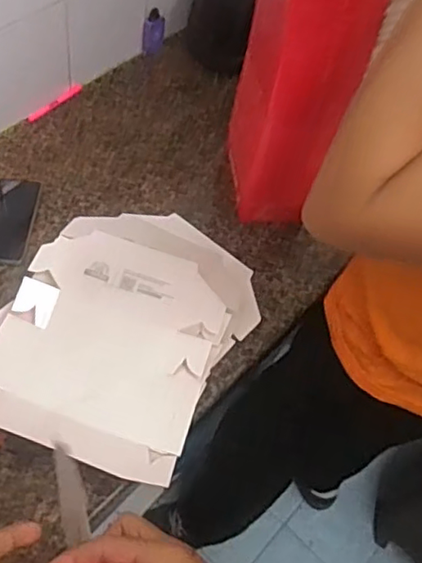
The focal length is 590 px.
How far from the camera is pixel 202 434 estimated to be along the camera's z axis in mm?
1532

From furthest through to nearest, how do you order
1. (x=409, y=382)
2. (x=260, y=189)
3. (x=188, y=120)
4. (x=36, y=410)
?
1. (x=188, y=120)
2. (x=260, y=189)
3. (x=409, y=382)
4. (x=36, y=410)

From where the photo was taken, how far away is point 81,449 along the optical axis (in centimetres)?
73.6

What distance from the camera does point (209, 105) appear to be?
1147mm

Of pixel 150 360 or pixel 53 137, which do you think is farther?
pixel 53 137

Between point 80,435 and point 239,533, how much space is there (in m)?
0.93

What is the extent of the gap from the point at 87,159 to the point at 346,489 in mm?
1128

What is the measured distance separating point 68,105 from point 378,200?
0.74 meters

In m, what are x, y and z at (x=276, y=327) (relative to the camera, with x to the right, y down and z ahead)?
(0.094, 0.068, 0.913)

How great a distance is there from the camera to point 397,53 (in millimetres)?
547

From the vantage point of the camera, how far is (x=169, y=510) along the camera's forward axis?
1.52 m

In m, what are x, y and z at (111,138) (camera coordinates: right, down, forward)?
(-0.186, -0.267, 1.076)

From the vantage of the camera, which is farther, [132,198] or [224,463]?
[224,463]

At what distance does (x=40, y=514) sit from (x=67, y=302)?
0.28 metres

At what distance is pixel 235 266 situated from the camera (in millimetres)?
941

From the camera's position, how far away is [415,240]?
55.4 cm

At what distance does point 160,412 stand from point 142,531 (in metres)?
0.32

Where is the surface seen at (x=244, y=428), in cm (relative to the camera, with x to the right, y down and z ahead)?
(7.8, 36.9, 154.0)

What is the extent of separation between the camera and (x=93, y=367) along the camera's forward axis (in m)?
0.80

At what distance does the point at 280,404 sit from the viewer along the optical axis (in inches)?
60.83

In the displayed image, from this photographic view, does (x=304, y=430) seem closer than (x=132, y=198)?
No

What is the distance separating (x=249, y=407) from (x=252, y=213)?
27.18 inches

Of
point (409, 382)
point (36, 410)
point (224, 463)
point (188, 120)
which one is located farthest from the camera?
point (224, 463)
